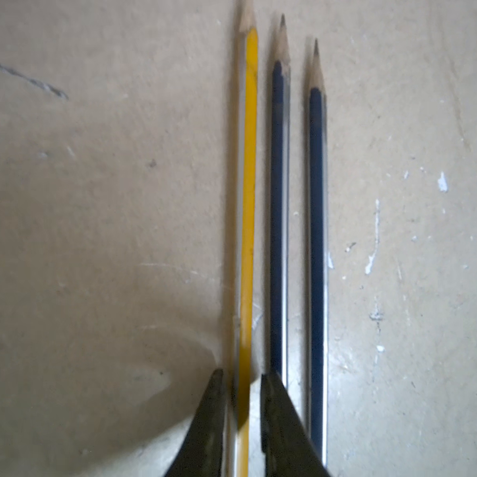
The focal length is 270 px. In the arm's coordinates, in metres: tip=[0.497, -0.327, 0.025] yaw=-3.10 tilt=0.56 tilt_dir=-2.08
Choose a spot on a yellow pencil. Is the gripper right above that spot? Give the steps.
Yellow pencil: at (248, 32)
Spot straight below the gripper: (242, 381)
Offset right in the picture: about 0.003 m
Offset up in the picture: about 0.119 m
Picture right, in the arm's axes = (cos(yaw), sin(yaw)) = (cos(-3.10), sin(-3.10)) = (-0.999, -0.042)
Picture up, in the arm's axes = (-sin(yaw), cos(yaw)) = (0.042, -0.999)
Move = offset right * picture right + offset up * picture up = 0.003 * (-0.999, -0.042) + 0.119 * (0.042, -0.999) = (0.002, -0.119) m
Target = tip + move = (0.497, -0.327) + (0.002, -0.119) = (0.499, -0.446) m
Length of the move = sqrt(0.002^2 + (-0.119)^2) = 0.119 m
Lined up (within 0.02 m)? 0.119 >= 0.02, so no
